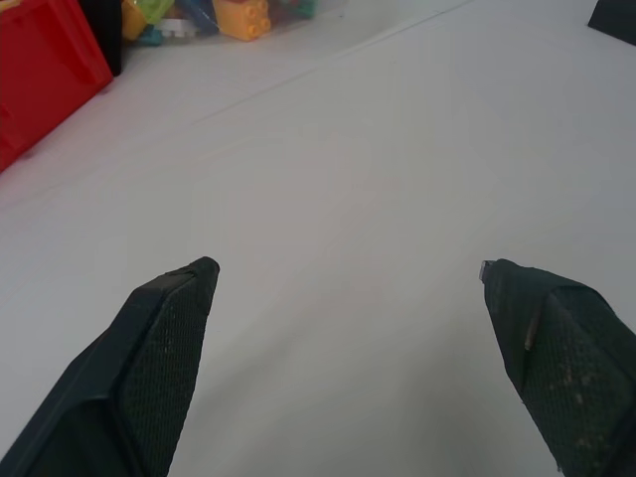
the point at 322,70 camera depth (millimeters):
309
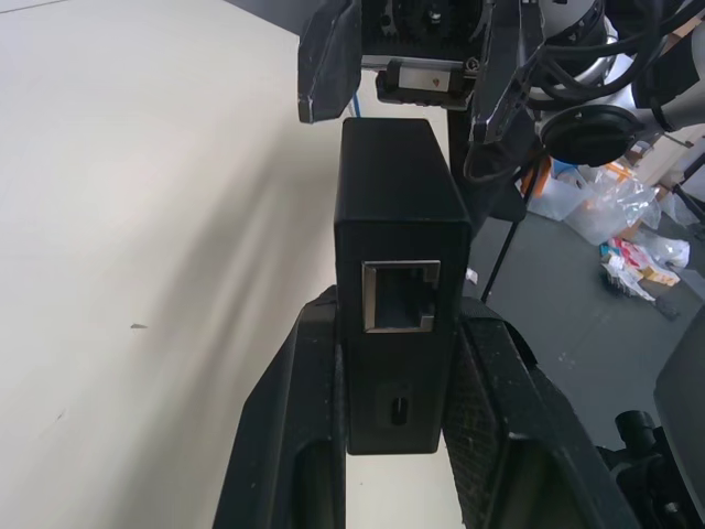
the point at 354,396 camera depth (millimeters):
79
